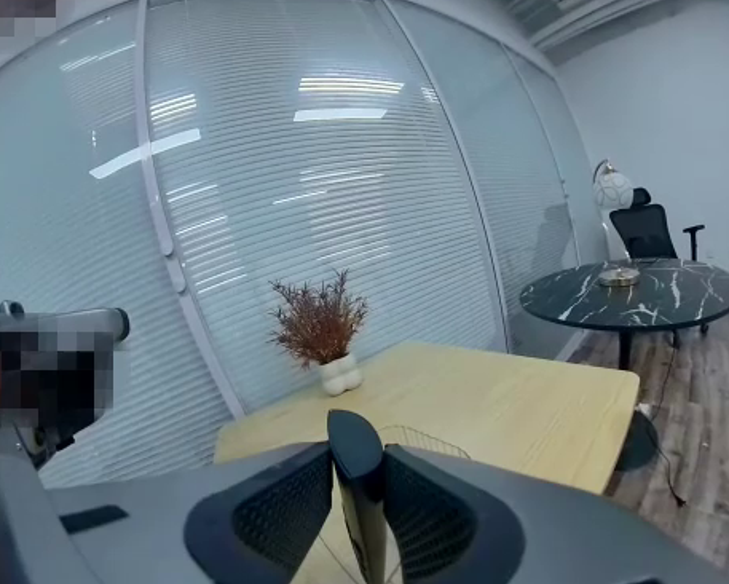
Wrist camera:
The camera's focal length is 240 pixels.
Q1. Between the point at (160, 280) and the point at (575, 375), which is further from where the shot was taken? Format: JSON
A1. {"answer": "point at (160, 280)"}

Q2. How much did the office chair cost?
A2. The photo gives no way to tell what the chair cost.

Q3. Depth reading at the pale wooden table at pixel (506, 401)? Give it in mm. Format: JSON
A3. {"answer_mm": 315}

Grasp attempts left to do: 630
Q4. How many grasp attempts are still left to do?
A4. There are 630 grasp attempts left to do.

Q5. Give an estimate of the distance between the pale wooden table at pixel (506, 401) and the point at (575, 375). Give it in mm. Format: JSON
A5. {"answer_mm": 130}

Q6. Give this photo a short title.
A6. Office Seen Past a Gripper

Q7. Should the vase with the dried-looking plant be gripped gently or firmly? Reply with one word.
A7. Gently

